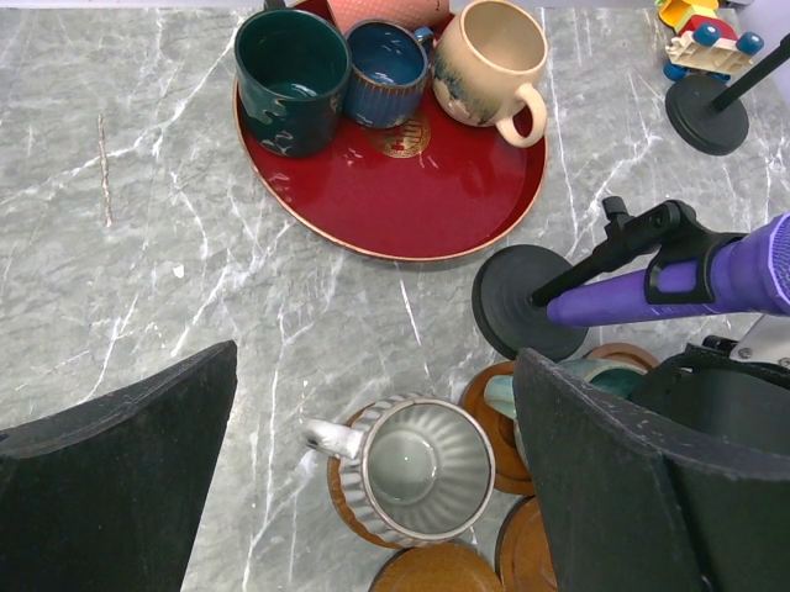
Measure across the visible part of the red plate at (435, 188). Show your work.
True size ≈ 27.1 cm
Edges: (259, 175), (543, 171)
Size in pixels = sqrt((543 - 259)^2 + (175 - 171)^2) = 284 px
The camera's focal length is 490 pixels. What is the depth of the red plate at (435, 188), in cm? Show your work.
Depth = focal length * true size / size in pixels = 490 * 27.1 / 284 = 46.8 cm
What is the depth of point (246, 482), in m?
0.350
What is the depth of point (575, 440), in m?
0.097
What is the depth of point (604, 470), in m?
0.084
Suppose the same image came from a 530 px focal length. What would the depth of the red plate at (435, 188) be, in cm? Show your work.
Depth = focal length * true size / size in pixels = 530 * 27.1 / 284 = 50.6 cm
